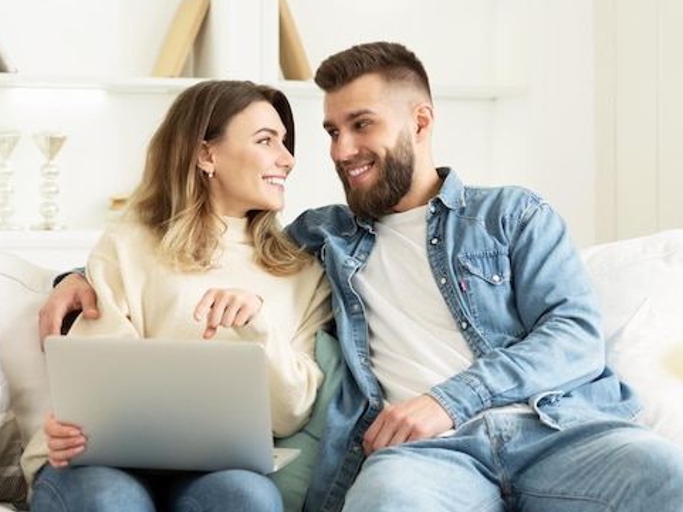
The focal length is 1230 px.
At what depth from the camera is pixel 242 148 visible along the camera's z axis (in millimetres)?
2531

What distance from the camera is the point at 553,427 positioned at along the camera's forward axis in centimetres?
216

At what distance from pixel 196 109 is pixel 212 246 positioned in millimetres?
313

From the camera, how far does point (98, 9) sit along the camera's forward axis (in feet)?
13.4

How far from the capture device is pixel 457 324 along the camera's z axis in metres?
2.35

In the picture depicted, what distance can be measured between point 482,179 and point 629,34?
2.42 ft

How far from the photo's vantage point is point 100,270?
2.37m

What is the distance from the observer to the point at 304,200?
170 inches

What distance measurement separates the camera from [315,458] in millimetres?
2279

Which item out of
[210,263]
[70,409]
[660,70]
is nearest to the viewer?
[70,409]

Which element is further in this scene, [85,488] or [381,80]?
[381,80]

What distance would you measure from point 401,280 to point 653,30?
190 centimetres

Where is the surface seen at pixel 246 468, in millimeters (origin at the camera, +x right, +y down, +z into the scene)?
(-159, 355, 2052)

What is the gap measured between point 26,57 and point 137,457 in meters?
2.35

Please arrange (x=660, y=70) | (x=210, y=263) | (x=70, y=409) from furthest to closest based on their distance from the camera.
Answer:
(x=660, y=70)
(x=210, y=263)
(x=70, y=409)

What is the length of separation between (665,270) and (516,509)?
0.69 meters

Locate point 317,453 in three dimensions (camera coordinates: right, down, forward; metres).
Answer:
(-0.04, 0.37, 2.28)

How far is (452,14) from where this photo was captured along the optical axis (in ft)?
14.6

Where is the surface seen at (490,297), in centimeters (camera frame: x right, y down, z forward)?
(28, 8, 236)

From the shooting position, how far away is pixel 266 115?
2568 millimetres

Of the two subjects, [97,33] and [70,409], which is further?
[97,33]

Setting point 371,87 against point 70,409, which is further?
point 371,87

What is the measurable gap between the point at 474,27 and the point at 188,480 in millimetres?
2756
